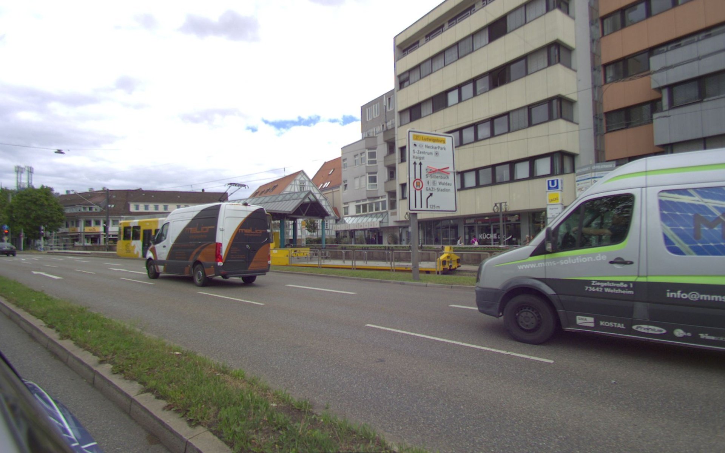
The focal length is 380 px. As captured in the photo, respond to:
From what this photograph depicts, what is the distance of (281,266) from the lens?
11732 mm

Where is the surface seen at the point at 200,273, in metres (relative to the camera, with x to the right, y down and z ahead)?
(-4.87, 1.46, 11.70)

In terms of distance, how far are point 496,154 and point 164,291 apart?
26529mm

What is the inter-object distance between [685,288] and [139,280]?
1578 centimetres

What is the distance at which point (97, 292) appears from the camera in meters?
10.5

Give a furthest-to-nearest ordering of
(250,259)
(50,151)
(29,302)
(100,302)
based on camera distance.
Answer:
(50,151) → (250,259) → (100,302) → (29,302)

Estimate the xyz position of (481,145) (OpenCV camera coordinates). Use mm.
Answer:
(10339, -6437, 31336)

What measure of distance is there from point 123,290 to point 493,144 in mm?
27613

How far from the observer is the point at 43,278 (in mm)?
14429

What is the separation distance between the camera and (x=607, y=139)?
1171 inches

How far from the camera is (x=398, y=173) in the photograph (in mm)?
39981

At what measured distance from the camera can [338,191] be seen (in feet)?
204

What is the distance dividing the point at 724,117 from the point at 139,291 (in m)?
31.5

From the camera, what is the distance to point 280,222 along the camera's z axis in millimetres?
11871

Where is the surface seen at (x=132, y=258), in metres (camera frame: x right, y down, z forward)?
(-18.81, 2.67, 31.64)

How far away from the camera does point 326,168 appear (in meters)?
77.3

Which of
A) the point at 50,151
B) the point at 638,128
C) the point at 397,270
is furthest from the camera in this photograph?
the point at 638,128

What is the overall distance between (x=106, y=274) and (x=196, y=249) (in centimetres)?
783

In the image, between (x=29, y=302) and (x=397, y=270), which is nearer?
(x=29, y=302)

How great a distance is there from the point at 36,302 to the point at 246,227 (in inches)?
195

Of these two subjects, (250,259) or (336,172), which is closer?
(250,259)

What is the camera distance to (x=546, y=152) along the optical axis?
2673 centimetres

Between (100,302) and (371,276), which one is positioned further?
(371,276)
